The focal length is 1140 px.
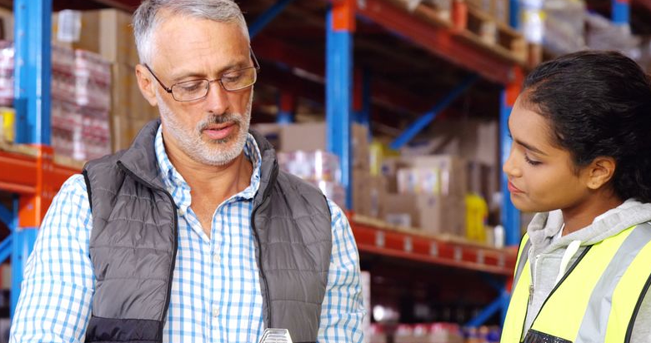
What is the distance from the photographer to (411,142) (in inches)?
343

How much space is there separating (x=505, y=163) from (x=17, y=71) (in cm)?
233

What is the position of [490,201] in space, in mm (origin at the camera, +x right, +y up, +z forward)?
(1164, -209, 8058)

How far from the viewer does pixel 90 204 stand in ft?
7.60

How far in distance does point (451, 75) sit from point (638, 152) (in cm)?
656

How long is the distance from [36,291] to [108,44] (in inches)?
106

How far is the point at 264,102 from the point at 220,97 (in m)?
7.10

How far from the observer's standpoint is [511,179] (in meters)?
2.31

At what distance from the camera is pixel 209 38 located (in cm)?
241

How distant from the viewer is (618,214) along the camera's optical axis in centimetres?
223

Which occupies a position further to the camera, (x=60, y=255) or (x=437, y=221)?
(x=437, y=221)

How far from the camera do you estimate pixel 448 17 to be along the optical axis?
22.7ft

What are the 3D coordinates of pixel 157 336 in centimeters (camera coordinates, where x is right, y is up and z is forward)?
(-33, -33, 224)

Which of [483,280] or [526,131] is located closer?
[526,131]

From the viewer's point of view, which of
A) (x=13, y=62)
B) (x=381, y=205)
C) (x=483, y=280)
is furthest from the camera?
(x=483, y=280)

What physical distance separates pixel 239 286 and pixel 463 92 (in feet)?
22.9

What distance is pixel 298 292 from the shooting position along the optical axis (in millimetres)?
2378

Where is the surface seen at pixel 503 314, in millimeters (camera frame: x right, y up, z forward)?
(1386, -1111, 8864)

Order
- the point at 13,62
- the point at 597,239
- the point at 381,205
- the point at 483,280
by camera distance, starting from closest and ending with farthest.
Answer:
the point at 597,239 → the point at 13,62 → the point at 381,205 → the point at 483,280

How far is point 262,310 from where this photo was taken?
2374 millimetres

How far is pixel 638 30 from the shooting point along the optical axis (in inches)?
448

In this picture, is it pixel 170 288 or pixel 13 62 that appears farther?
pixel 13 62

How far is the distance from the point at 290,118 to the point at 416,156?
5.24ft
